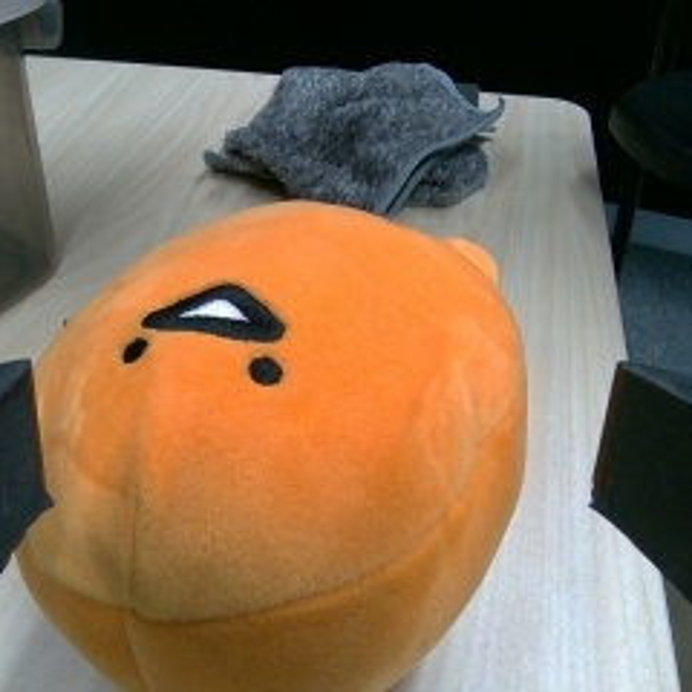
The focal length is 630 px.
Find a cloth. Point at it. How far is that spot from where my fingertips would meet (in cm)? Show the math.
Where the fingertips would meet: at (315, 388), depth ≈ 11.4 cm
Cloth: at (358, 134), depth ≈ 34.7 cm
Ahead = object depth - fingertip depth = 34.7 - 11.4 = 23.3 cm
Right of the fingertips ≈ 4.4 cm
Down from the fingertips ≈ -12.6 cm
Distance = √(ahead² + right² + down²) = √(23.3² + 4.4² + (-12.6)²) = 26.9 cm
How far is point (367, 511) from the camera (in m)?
0.101
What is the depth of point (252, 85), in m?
0.479
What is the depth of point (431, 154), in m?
0.327
